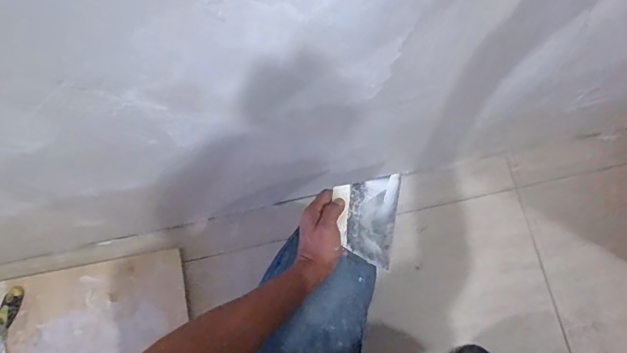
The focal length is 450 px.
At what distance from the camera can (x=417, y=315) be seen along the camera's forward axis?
87.2 centimetres

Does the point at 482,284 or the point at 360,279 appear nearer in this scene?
the point at 360,279

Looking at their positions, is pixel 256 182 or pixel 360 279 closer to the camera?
pixel 360 279

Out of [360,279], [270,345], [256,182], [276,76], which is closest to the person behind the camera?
[276,76]

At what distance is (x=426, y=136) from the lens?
69.8 centimetres

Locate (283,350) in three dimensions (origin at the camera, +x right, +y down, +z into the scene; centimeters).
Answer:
(-4.0, 23.2, 59.2)

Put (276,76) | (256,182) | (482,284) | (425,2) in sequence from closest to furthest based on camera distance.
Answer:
(425,2), (276,76), (256,182), (482,284)

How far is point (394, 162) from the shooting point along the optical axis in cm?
81.5

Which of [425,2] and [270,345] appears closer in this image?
[425,2]

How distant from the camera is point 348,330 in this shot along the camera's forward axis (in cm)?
64.1

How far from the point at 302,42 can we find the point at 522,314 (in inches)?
29.46

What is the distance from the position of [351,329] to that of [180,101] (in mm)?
415

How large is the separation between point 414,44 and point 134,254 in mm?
667

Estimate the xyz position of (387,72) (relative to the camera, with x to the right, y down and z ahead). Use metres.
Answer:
(0.074, -0.105, 0.461)

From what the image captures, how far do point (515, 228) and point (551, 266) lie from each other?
95 mm

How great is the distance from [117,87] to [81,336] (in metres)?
0.63

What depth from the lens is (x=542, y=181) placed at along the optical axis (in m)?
0.90

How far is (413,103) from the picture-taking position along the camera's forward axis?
0.55 metres

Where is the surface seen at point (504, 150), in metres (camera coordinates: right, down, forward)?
(0.379, -0.051, 0.922)

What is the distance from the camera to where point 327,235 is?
61.8 cm

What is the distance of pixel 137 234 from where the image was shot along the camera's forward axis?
855 mm

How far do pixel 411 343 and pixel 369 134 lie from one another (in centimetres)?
45.0

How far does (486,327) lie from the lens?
2.868ft
